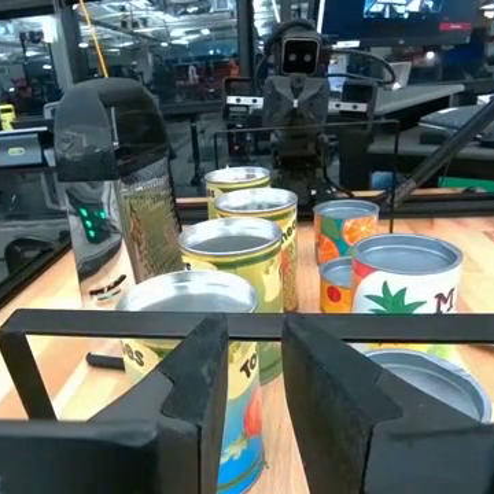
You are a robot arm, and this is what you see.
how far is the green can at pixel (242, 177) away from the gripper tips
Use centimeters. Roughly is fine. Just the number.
35
